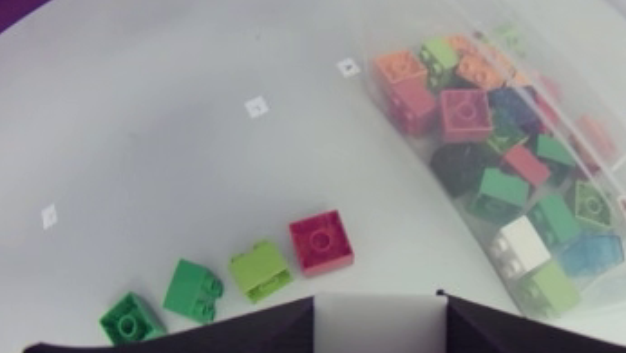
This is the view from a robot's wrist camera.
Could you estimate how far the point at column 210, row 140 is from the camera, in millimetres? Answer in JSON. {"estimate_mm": 314}
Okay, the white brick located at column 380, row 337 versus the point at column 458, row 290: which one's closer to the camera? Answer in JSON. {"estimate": "white brick located at column 380, row 337"}
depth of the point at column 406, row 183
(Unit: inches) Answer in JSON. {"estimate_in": 11.2}
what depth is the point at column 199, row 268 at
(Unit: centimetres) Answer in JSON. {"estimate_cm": 23.1}
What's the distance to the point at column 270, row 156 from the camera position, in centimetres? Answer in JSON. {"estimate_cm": 30.2}
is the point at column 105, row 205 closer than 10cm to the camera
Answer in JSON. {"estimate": false}
